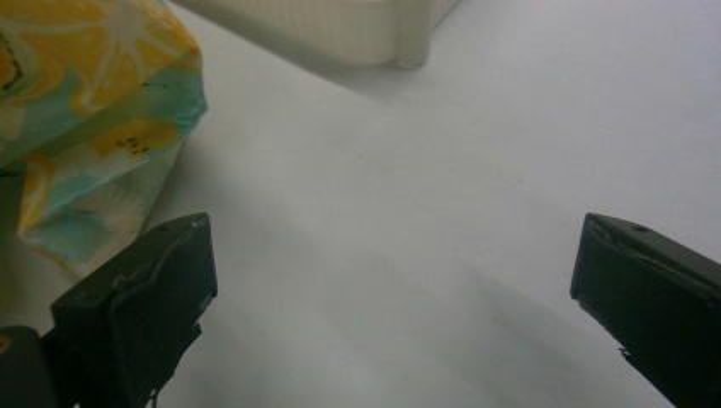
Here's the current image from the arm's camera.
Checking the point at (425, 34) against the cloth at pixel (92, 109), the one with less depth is the cloth at pixel (92, 109).
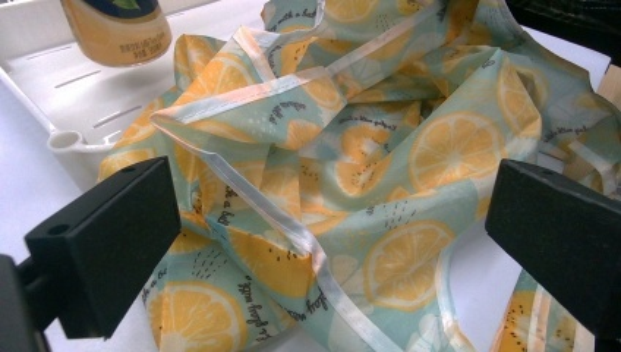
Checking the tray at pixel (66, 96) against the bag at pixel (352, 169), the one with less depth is the bag.
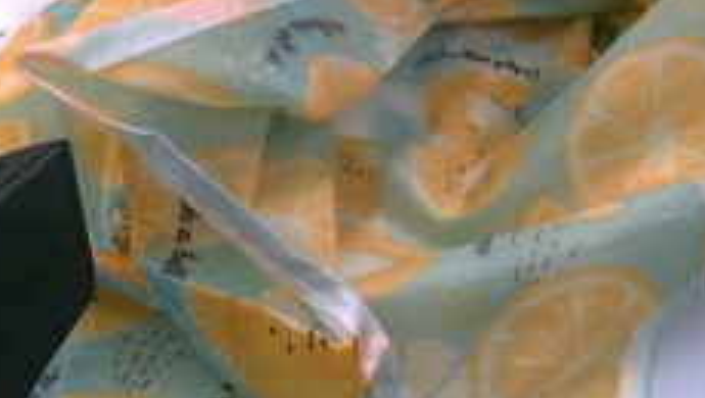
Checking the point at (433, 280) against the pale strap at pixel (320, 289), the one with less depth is the pale strap at pixel (320, 289).
